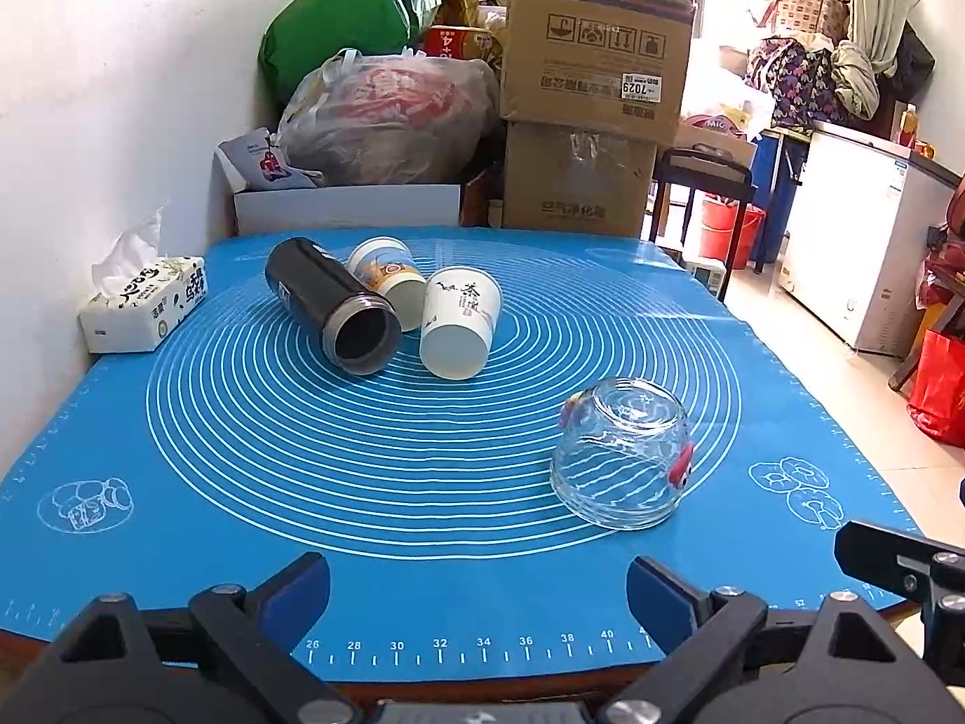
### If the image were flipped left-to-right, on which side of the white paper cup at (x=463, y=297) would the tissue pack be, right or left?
right

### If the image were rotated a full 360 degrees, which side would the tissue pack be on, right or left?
left

